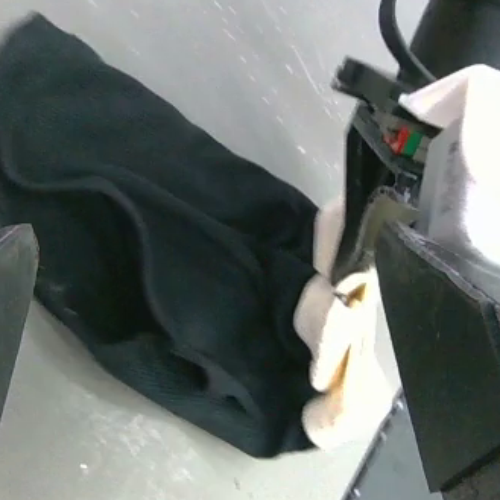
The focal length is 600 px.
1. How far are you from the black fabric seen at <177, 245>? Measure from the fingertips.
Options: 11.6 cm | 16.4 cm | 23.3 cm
11.6 cm
